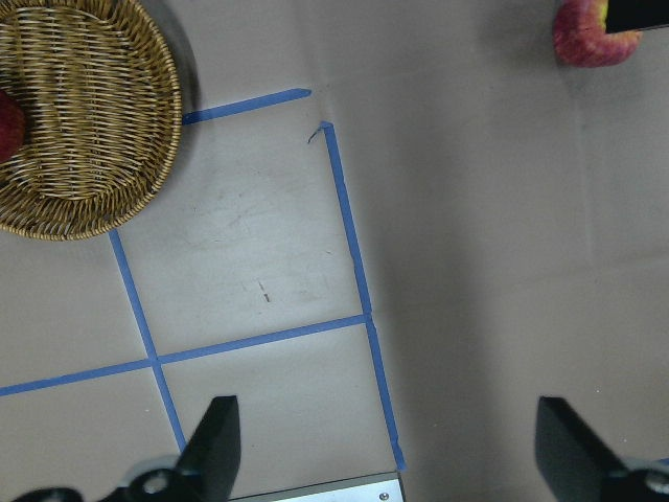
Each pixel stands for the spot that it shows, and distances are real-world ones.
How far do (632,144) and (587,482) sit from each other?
454mm

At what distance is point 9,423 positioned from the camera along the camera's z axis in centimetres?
53.7

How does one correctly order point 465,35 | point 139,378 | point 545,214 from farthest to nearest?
point 139,378 > point 545,214 > point 465,35

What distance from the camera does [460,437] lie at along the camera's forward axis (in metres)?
0.544

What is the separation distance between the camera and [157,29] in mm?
410

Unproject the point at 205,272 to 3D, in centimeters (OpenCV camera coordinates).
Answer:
(-13.8, 2.3, 49.9)

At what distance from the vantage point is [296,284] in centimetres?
50.3

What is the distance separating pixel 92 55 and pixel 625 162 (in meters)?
0.521

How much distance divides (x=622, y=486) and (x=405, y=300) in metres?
0.406

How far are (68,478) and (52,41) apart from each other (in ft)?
1.545

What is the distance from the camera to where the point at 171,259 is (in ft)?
1.627

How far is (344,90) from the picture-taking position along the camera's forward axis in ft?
1.509

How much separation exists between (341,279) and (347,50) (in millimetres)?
223

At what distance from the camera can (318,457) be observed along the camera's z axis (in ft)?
1.801

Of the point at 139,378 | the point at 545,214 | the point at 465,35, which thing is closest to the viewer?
the point at 465,35

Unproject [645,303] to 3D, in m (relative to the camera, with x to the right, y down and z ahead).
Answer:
(0.324, 0.057, 0.510)

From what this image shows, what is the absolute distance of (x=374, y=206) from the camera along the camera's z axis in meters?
0.485

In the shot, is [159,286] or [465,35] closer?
[465,35]

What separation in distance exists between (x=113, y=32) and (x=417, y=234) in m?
0.344

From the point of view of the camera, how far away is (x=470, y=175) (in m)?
0.478

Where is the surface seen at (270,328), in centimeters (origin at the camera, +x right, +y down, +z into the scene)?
(-7.3, 8.4, 51.4)

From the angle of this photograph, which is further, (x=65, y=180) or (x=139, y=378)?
(x=139, y=378)

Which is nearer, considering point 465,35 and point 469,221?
point 465,35
